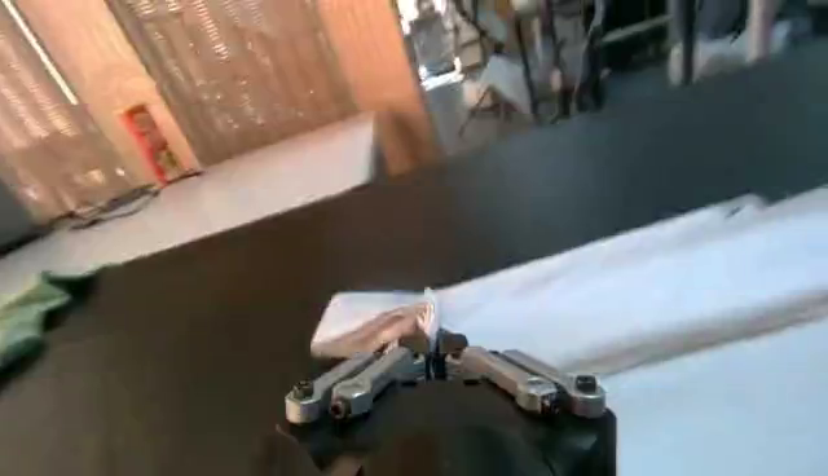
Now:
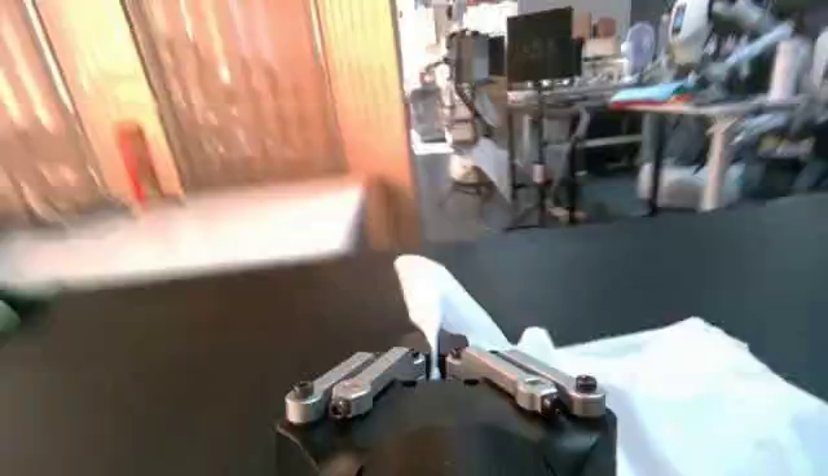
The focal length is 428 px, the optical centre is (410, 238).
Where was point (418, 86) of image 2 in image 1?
[416, 16]
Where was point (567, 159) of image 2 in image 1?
[586, 58]
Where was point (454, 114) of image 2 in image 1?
[460, 38]
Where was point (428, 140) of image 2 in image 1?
[437, 72]
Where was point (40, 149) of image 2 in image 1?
[65, 154]
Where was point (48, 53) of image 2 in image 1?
[43, 56]
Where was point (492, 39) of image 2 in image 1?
out of view
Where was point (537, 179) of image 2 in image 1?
[556, 85]
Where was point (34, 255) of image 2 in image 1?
[83, 250]
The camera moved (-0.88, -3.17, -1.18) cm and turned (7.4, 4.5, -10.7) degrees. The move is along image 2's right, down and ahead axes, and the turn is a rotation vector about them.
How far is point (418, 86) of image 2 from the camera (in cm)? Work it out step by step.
Match in image 1: (416, 16)
Lens distortion: small
Corrected for the turn = (416, 16) rotated by (-7.4, -4.5, 10.7) degrees = (417, 84)
Disparity in y = 84 - 86 = -2 px, too small to triangulate
Depth: about 623.9 cm
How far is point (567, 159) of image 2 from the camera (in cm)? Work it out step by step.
Match in image 1: (586, 58)
Lens distortion: small
Corrected for the turn = (586, 58) rotated by (-7.4, -4.5, 10.7) degrees = (565, 154)
Disparity in y = 154 - 159 = -5 px, too small to triangulate
Depth: about 241.0 cm
